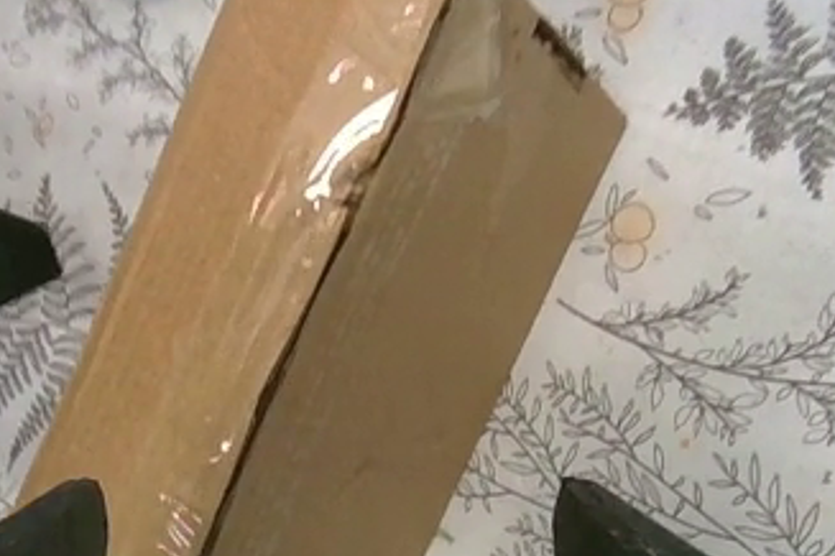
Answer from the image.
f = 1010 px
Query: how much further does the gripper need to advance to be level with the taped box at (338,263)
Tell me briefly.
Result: About 4.3 cm along the axis.
